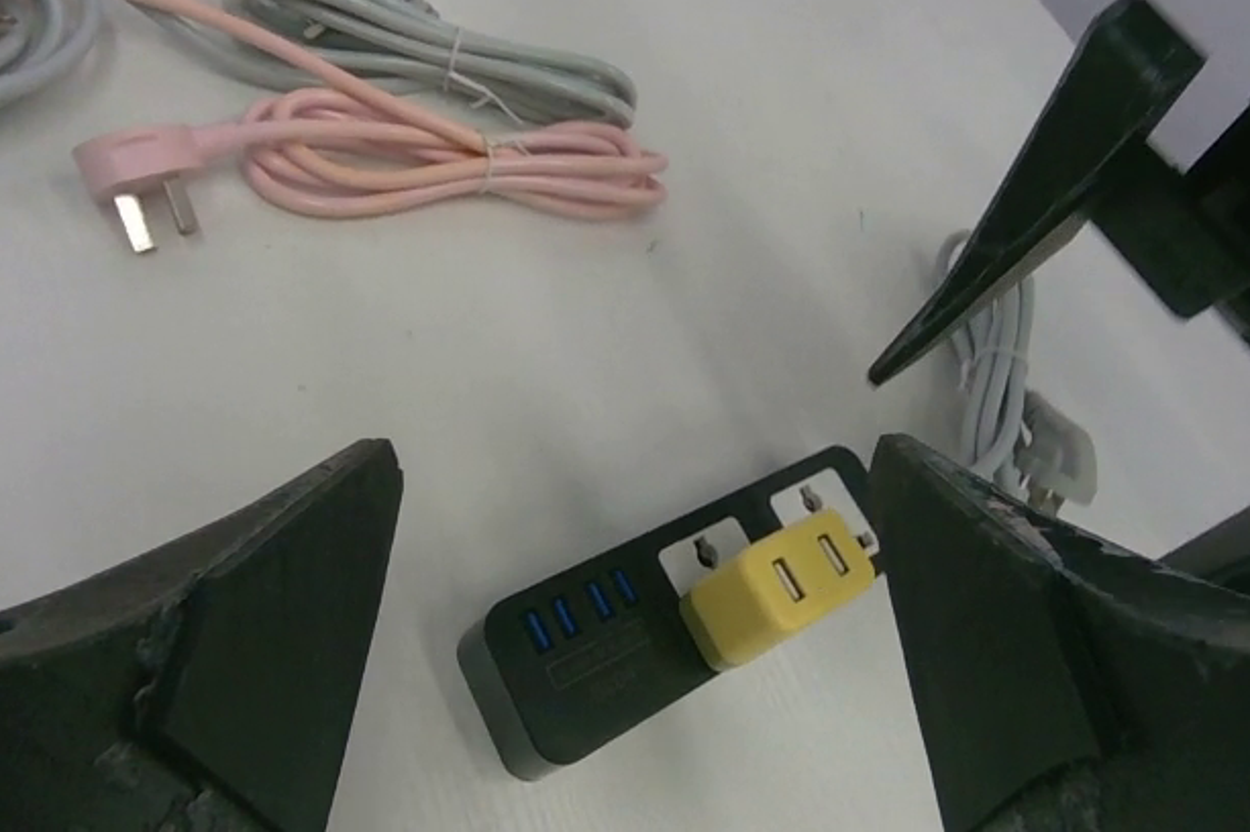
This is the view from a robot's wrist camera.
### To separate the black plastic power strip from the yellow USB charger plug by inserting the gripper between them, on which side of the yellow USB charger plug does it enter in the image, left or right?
left

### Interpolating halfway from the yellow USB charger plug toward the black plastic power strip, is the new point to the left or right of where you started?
left

